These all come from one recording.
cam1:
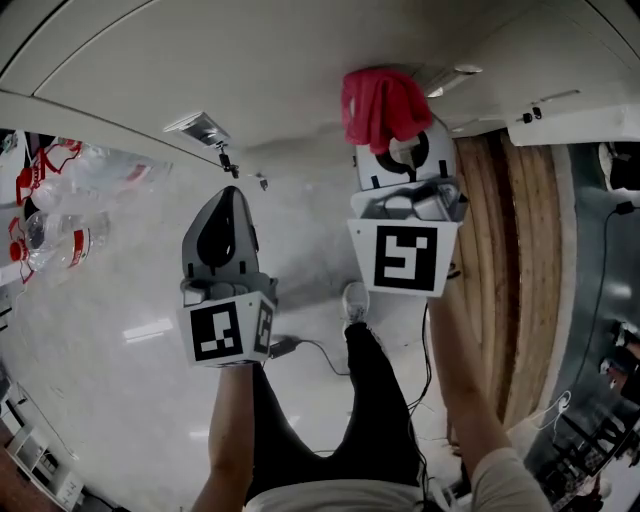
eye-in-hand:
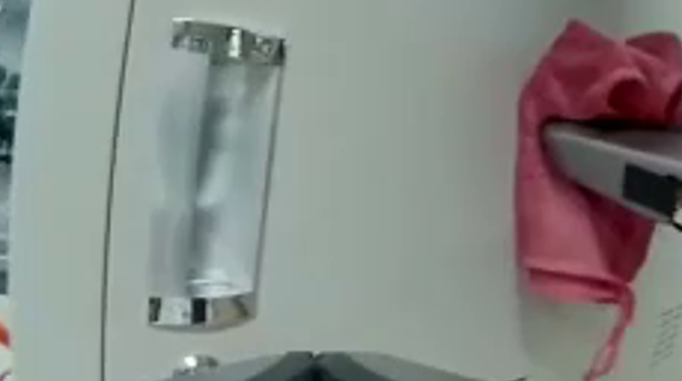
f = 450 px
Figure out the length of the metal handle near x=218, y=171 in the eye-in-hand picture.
Approximately 109 millimeters
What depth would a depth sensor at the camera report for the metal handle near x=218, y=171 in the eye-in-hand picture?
Approximately 154 millimeters
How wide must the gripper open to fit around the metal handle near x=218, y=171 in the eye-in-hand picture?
Approximately 39 millimeters
